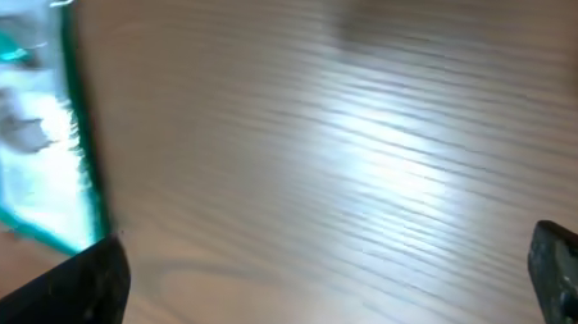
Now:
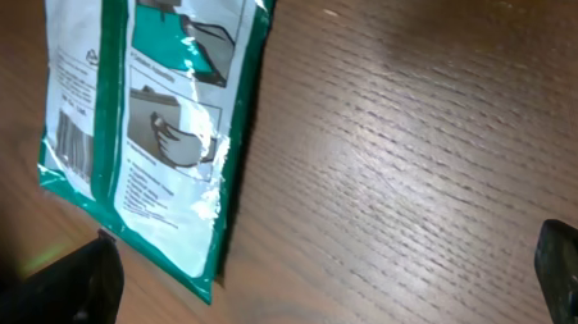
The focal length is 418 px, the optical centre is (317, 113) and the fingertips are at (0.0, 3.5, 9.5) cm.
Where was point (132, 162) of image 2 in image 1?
[3, 158]
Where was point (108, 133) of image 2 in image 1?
out of view
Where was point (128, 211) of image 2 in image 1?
[20, 206]
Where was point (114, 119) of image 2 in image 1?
out of view
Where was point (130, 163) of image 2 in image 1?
[2, 160]
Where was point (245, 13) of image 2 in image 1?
[35, 0]
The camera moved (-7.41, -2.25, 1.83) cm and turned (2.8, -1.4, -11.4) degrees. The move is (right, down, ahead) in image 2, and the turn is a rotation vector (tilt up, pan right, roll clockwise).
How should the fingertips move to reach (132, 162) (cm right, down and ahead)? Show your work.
Same point in image 1: (3, 158)
Lens distortion: small
Corrected for the turn = (3, 158) rotated by (-2.8, 1.4, 11.4) degrees = (13, 116)
Parallax in x = 13 − 132 = -119 px
Pixels from centre = 13 − 317 = -304 px
Depth = (focal length × move right − pixels from centre × move ahead) ÷ parallax = (418 × (-7.41) − (-304) × 1.83) ÷ (-119) = (-3097.38 − (-556.32)) ÷ (-119) = -2541.06 ÷ (-119) = 21.4 cm
Right of the camera = (x − centre x) × depth ÷ focal length = (132 − 317) × 21.4 ÷ 418 = -9.5 cm
Down from the camera = (y − centre y) × depth ÷ focal length = (162 − 113) × 21.4 ÷ 418 = 2.5 cm
From the fingertips = (right, down, depth) − fingertips = (-9.5, 2.5, 21.4) − (0.0, 3.5, 9.5) = (-9.5, -1.0, 11.9) cm
Would closing now pinch that exact spot? no
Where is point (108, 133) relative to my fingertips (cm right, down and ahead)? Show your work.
Same point in image 1: out of view, so can't triangulate
Depth by eye ≈ 21.0 cm
Right of the camera = (x − centre x) × depth ÷ focal length = (108 − 317) × 21.0 ÷ 418 = -10.5 cm
Down from the camera = (y − centre y) × depth ÷ focal length = (133 − 113) × 21.0 ÷ 418 = 1.0 cm
From the fingertips = (right, down, depth) − fingertips = (-10.5, 1.0, 21.0) − (0.0, 3.5, 9.5) = (-10.5, -2.5, 11.5) cm
Would closing now pinch that exact spot? no
